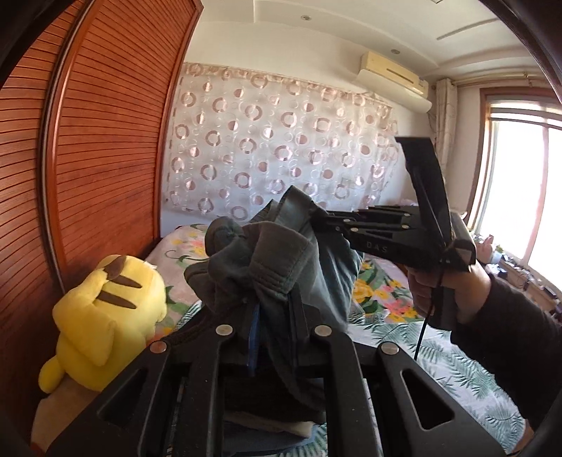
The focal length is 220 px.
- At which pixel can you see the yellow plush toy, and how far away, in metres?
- (105, 316), 0.30 meters
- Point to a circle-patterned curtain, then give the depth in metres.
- (281, 158), 1.80 meters
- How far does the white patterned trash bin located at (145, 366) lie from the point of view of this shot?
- not in view
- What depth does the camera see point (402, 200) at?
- about 1.95 meters
